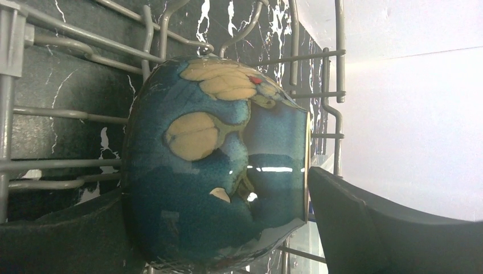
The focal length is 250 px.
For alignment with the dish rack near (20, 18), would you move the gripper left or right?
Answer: Left.
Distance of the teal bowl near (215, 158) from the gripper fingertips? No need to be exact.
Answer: About 0.06m.
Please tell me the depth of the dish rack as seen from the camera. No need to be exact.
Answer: About 0.09m.
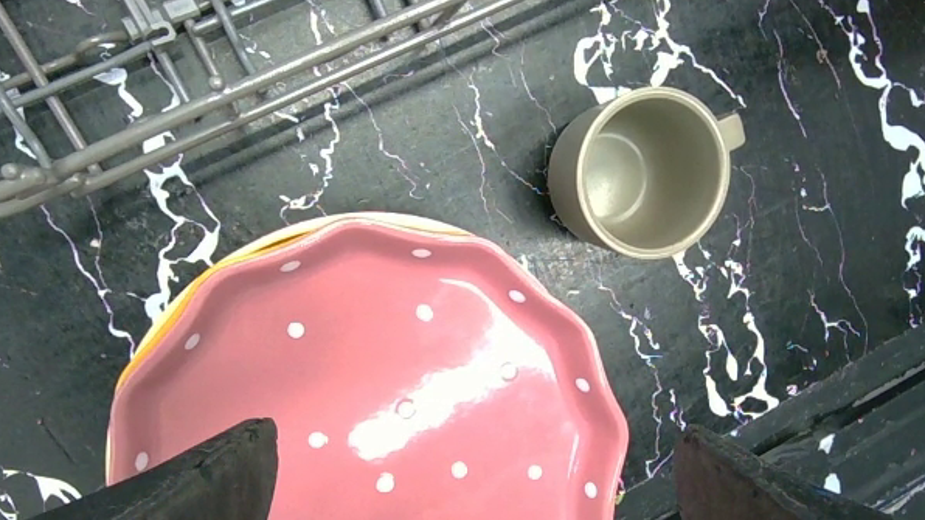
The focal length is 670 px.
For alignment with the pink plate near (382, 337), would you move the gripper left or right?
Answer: Left.
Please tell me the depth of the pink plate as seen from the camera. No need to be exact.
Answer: About 0.26m.
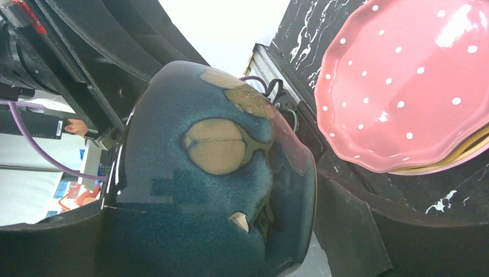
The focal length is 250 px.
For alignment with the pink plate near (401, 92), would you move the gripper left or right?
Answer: Right.
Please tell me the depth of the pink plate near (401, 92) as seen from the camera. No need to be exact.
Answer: About 0.25m.
